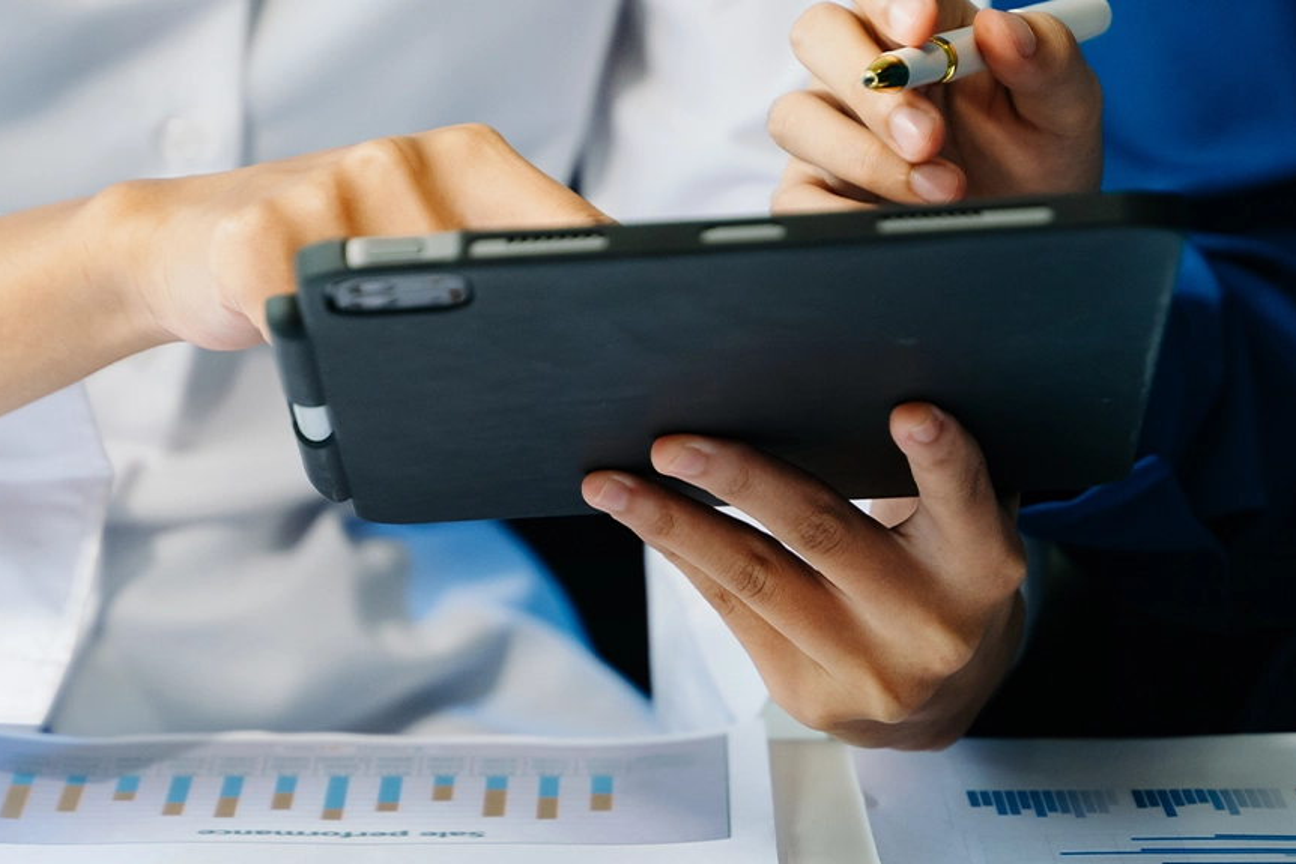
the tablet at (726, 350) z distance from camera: 0.593 m
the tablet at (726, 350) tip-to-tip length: 0.245 m
